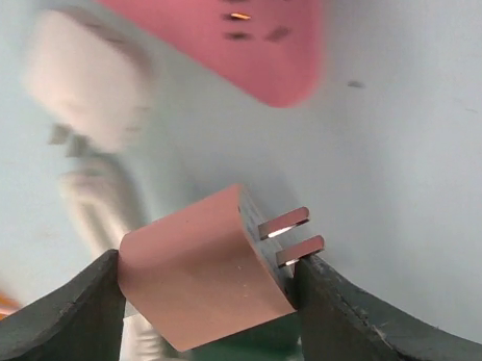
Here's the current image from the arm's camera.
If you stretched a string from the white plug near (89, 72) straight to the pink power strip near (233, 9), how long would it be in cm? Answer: Straight line: 9.1 cm.
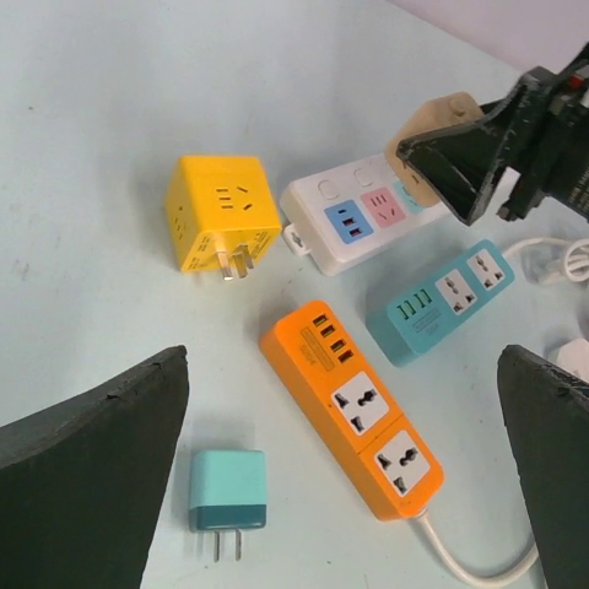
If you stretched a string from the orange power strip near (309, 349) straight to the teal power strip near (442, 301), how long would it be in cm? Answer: Straight line: 13.4 cm.
